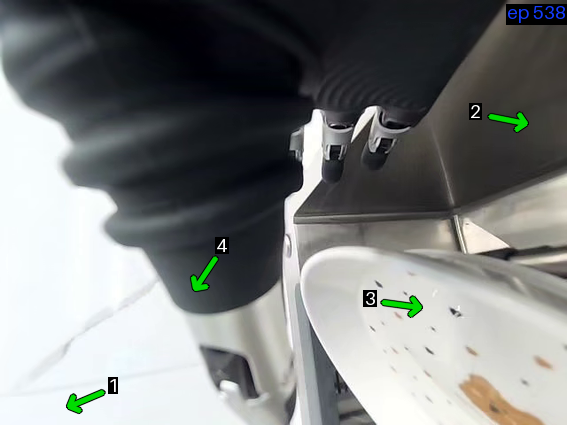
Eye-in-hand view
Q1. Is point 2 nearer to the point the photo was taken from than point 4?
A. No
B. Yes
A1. A. No

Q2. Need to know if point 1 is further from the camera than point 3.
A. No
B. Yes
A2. B. Yes

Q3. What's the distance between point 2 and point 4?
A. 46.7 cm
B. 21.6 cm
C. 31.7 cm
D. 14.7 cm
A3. B. 21.6 cm

